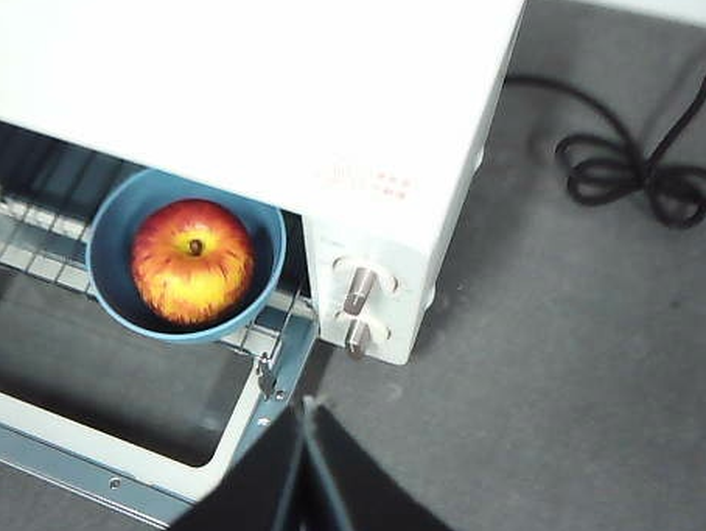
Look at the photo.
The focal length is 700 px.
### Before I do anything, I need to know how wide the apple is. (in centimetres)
7.1 cm

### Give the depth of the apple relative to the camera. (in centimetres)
40.3 cm

